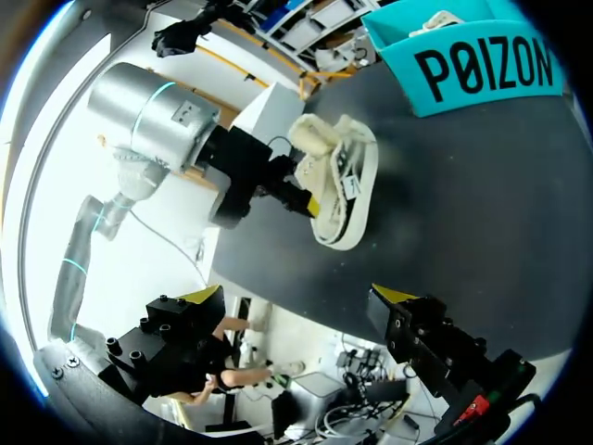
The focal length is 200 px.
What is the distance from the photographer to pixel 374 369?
2.209ft

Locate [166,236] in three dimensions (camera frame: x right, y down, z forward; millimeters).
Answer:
(-1040, 132, 1314)

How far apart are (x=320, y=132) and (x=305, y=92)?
2270mm

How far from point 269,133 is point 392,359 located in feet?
3.44

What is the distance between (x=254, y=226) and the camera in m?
0.60

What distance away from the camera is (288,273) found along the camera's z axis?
1.358ft

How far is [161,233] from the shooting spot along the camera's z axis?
1287 mm

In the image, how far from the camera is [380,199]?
303 mm

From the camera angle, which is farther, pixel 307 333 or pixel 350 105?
pixel 307 333

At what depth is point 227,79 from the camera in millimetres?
1592

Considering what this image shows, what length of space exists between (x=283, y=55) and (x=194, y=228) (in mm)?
2155

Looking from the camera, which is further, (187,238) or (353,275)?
(187,238)

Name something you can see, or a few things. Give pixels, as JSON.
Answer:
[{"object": "red connector", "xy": [476, 408]}]

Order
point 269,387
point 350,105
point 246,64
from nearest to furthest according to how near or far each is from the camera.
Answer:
point 350,105
point 269,387
point 246,64

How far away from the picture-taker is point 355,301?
0.28 m

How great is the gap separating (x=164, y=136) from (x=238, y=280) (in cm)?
50.2

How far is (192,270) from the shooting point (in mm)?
1441

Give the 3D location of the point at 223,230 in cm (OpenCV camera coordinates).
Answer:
(-31.3, 4.3, 80.2)
